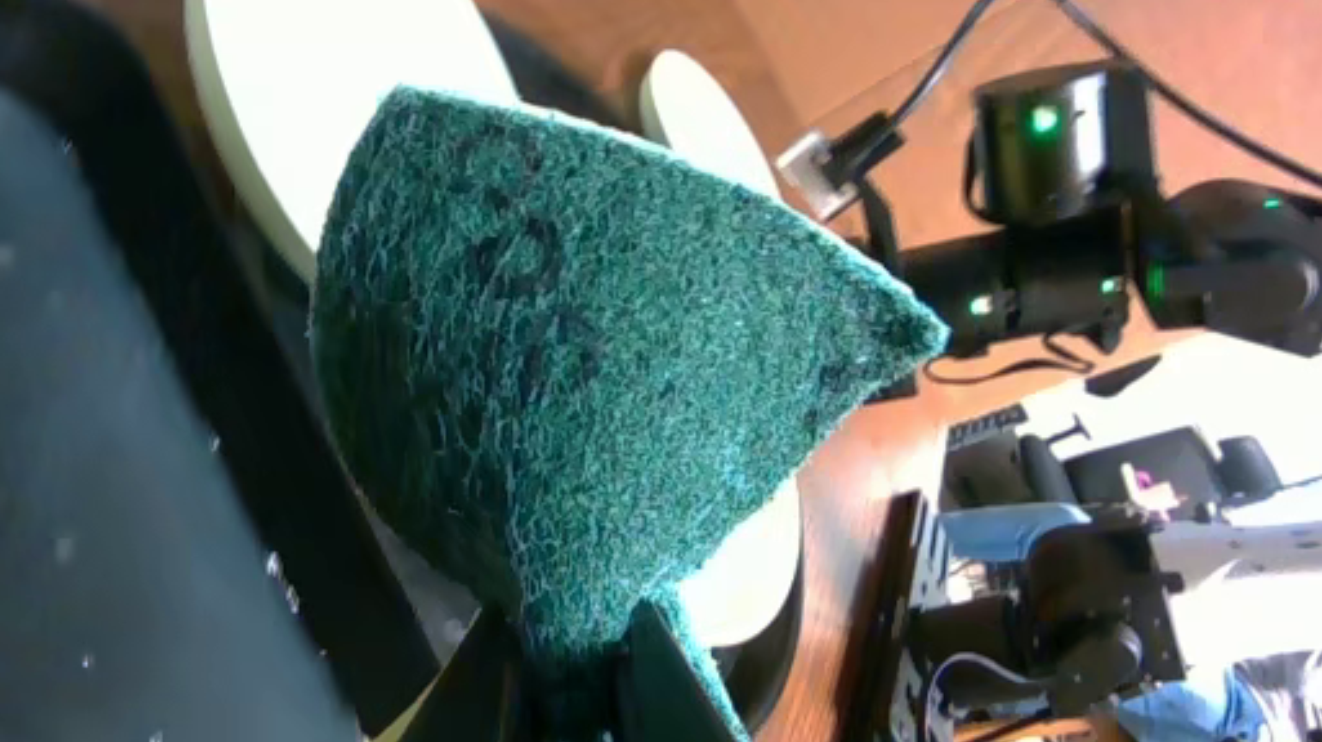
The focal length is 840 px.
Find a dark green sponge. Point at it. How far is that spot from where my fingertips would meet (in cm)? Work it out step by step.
Where the fingertips would meet: at (559, 640), depth ≈ 9.5 cm
Dark green sponge: at (604, 338), depth ≈ 8.4 cm
Forward = object depth - fingertip depth = 8.4 - 9.5 = -1.1 cm
Right of the fingertips ≈ 0.5 cm
Down from the fingertips ≈ -3.4 cm
Straight-line distance = √(forward² + right² + down²) = √((-1.1)² + 0.5² + (-3.4)²) = 3.6 cm
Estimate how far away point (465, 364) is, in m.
0.09
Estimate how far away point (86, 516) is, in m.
0.20
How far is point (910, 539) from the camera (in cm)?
64.2
